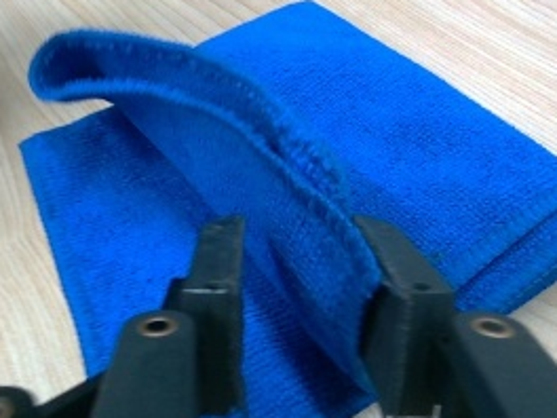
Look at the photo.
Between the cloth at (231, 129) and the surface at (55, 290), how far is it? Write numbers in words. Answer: ninety-two millimetres
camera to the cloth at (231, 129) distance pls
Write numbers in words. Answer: one hundred eleven millimetres
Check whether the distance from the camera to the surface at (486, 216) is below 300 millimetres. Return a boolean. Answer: true
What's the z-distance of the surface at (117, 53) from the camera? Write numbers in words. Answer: one hundred thirty-one millimetres
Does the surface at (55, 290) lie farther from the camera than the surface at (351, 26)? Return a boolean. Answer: false
